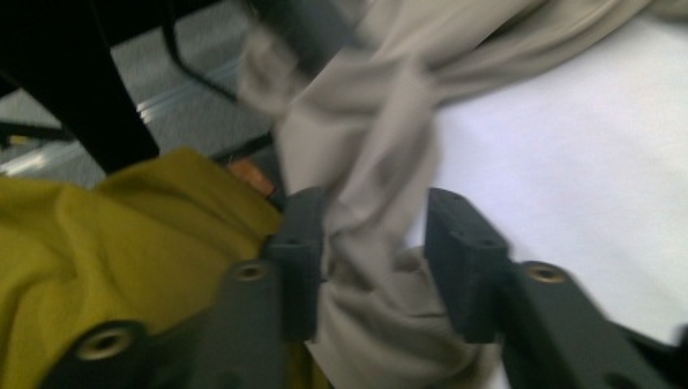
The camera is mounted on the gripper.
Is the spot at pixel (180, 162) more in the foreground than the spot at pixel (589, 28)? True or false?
False

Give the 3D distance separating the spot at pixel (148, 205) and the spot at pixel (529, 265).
Roughly 25.5 centimetres

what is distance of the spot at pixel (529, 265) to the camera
Roughly 7.3 centimetres

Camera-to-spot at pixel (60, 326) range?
Roughly 16.5 centimetres

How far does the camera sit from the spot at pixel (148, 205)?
Roughly 25.4 centimetres

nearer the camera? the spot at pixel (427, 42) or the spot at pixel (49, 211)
The spot at pixel (427, 42)

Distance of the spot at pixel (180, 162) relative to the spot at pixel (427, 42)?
Roughly 20.9 centimetres

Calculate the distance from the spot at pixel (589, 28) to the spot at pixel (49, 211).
Roughly 30.9 centimetres

